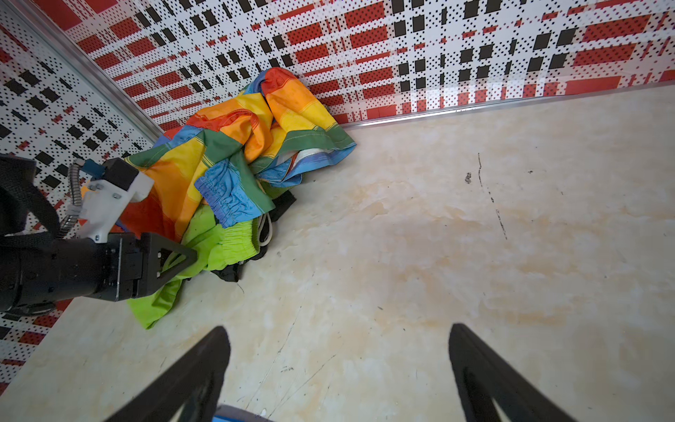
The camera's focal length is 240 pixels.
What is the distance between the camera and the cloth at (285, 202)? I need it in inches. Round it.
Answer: 17 in
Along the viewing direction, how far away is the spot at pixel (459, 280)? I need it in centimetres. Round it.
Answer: 28 cm
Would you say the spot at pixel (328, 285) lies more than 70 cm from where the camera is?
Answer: no
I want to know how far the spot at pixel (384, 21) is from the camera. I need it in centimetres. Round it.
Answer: 40 cm
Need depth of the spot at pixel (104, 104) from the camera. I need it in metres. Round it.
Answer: 0.59 m
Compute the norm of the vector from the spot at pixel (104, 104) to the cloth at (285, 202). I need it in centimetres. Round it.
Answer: 56 cm
